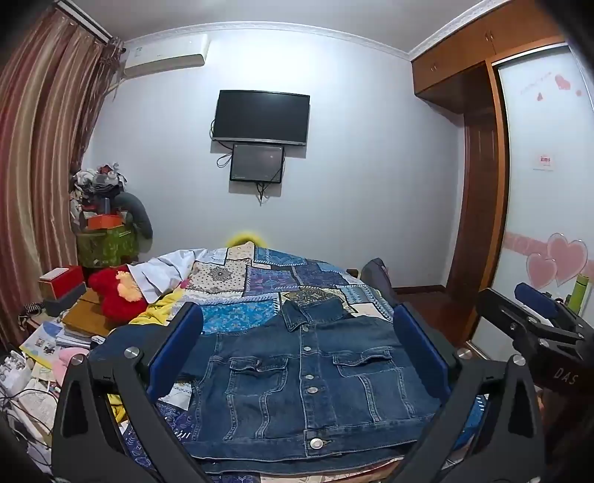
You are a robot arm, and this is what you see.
How far from the camera would you say pixel x=396, y=87 is?
Answer: About 1.72 metres
is pixel x=303, y=216 further away than 1.1 metres from cam
True or false?
Answer: True
Pixel x=221, y=337 is how far from the camera?
Answer: About 0.56 metres
Less than 0.7 metres between the lens and pixel x=476, y=267? True or false?
Answer: False
Would you say pixel x=144, y=283 is behind pixel x=239, y=143, depth-wise, from the camera's view? True or false?
Answer: False
What's the camera depth reading for pixel x=325, y=257?
Answer: About 1.99 metres
